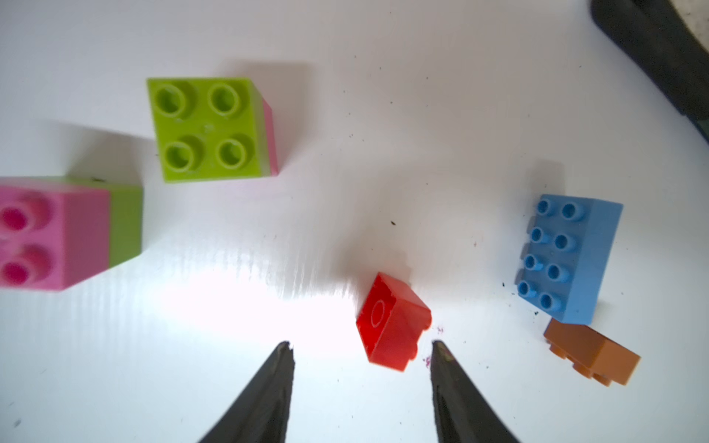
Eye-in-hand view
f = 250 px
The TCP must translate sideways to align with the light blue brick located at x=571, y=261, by 0.12 m right.
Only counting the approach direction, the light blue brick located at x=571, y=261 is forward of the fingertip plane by 0.05 m.
